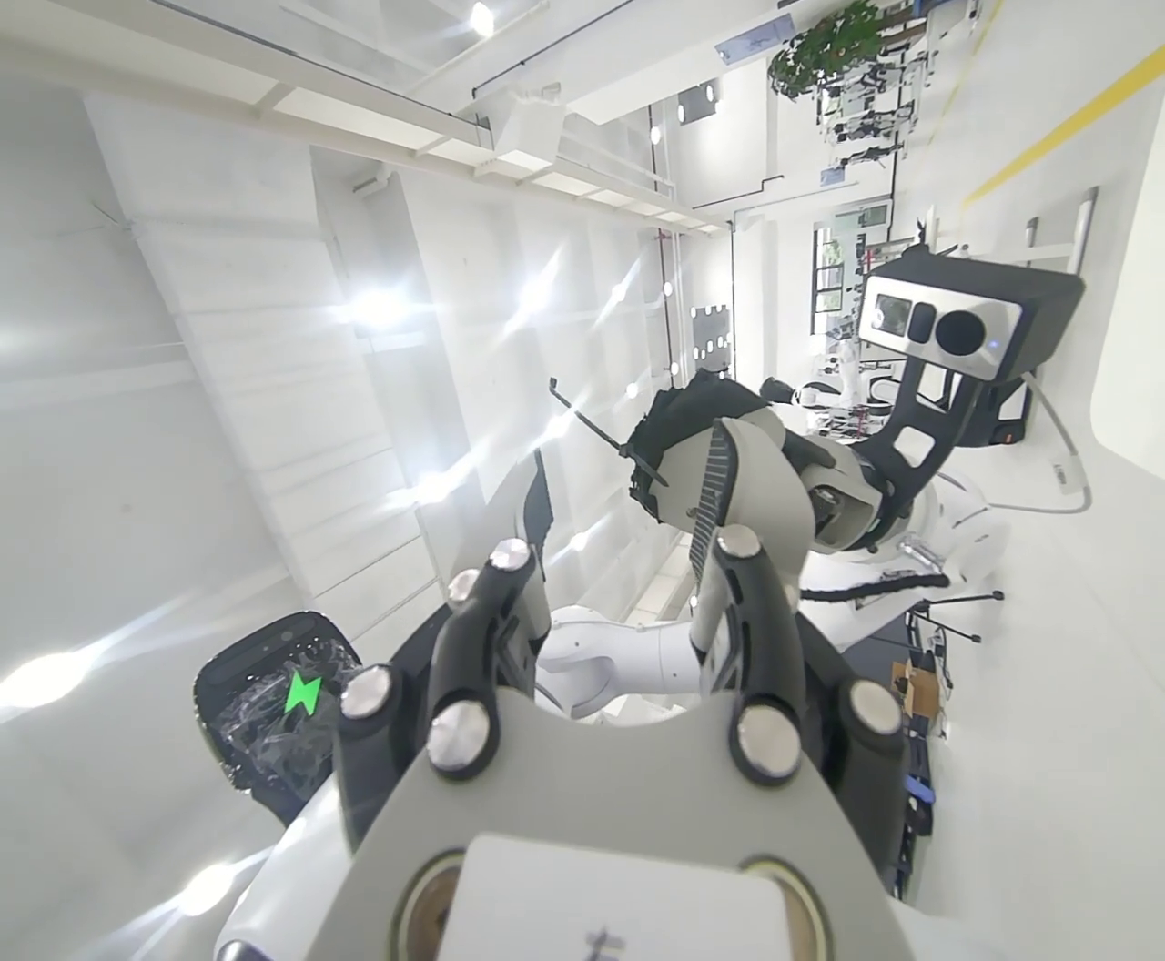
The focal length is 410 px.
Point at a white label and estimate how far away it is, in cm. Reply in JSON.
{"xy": [528, 899], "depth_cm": 4.5}
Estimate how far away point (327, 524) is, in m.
2.975
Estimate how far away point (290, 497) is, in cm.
272.3
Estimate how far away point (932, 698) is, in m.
3.349
